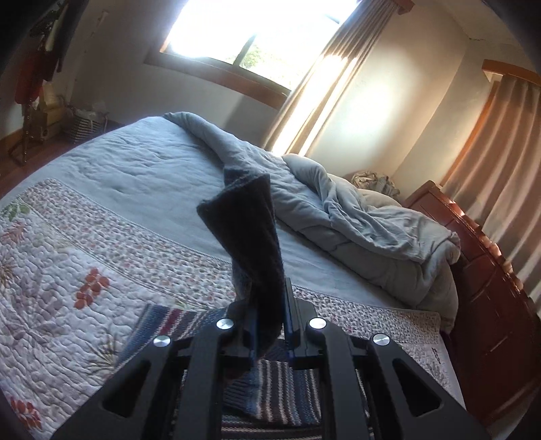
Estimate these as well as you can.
[INFO] pixel (369, 179) ↔ pixel (349, 222) distance (m): 1.20
[INFO] depth to pixel (374, 116) (m): 1.52
[INFO] pixel (409, 353) depth (from camera) (m): 0.54
[INFO] distance camera to pixel (203, 102) (m): 1.46
[INFO] pixel (349, 222) depth value (m): 0.79
[INFO] d(pixel (374, 116), pixel (203, 102)) (m): 1.53
